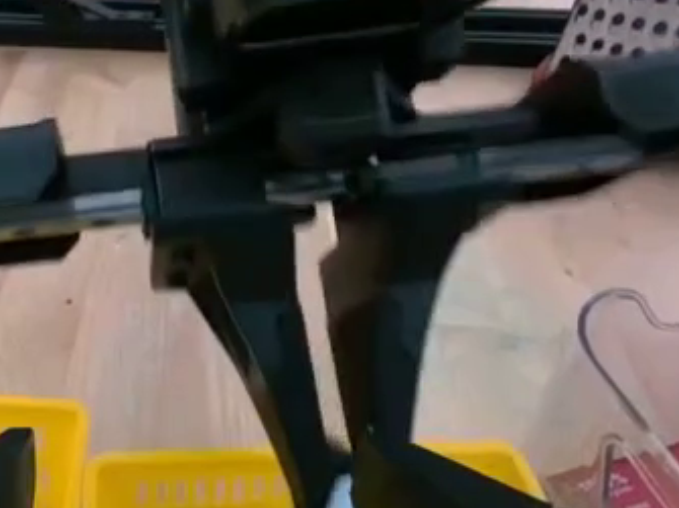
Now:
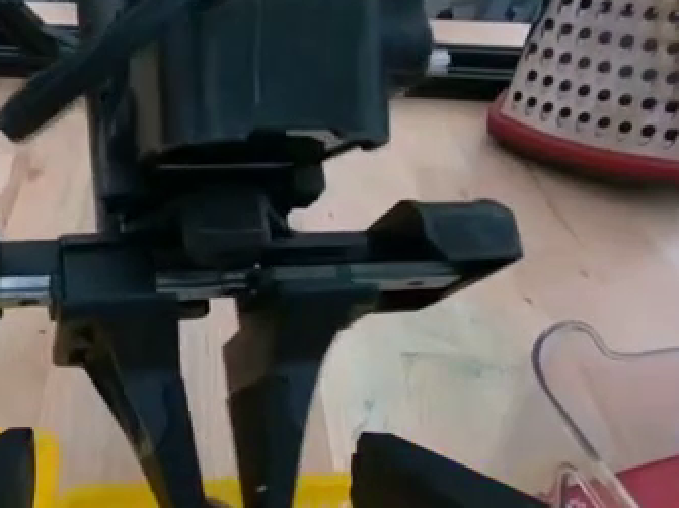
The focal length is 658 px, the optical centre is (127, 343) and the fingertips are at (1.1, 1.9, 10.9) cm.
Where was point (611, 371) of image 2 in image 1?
[656, 342]
